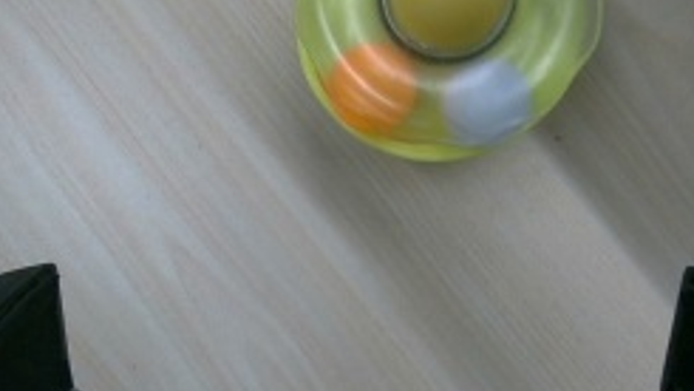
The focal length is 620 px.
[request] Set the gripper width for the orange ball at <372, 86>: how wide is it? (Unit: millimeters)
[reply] 26 mm or so.
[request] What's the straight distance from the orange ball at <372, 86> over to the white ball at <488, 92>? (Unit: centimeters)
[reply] Close to 3.2 cm.
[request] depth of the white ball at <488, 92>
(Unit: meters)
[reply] Looks like 0.168 m.
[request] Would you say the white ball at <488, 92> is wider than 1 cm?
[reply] Yes
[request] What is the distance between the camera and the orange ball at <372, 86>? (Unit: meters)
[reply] It's about 0.173 m away.
